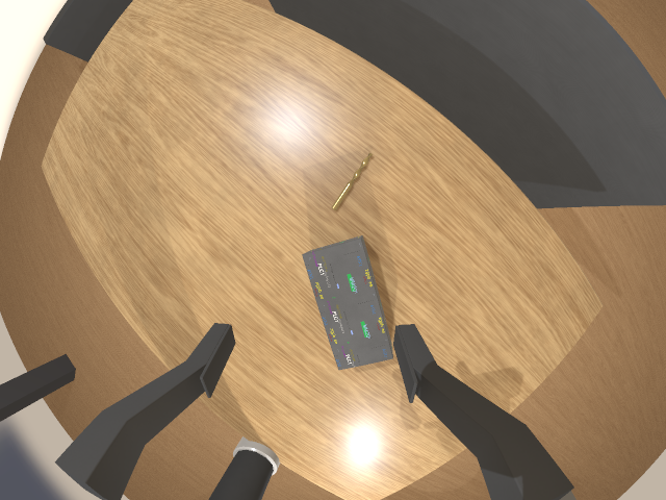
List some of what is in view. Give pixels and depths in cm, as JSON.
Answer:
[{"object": "box", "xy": [349, 303], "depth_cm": 30.5}]

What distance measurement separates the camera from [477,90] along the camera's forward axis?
52.4cm

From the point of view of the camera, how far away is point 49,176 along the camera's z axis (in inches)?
17.27

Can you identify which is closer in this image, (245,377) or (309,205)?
(309,205)

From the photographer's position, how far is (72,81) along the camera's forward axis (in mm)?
1254

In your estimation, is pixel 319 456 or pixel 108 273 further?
pixel 108 273

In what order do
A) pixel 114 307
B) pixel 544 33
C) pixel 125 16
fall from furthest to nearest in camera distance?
pixel 114 307 > pixel 125 16 > pixel 544 33

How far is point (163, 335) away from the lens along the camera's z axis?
41.1cm

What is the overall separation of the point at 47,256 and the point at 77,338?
75.5cm

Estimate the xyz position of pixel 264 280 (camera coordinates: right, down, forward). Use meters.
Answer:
(-0.094, 0.042, 0.369)

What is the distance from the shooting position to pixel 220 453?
1343 millimetres

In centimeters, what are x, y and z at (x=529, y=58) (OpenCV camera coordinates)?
(34.6, -33.7, 31.6)

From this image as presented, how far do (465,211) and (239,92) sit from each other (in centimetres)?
35.8

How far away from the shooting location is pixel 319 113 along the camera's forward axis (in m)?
0.334

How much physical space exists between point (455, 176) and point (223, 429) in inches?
67.64

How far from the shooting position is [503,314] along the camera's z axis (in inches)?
12.88

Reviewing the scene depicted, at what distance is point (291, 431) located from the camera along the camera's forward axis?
1.296ft

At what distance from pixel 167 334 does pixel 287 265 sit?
0.270 m
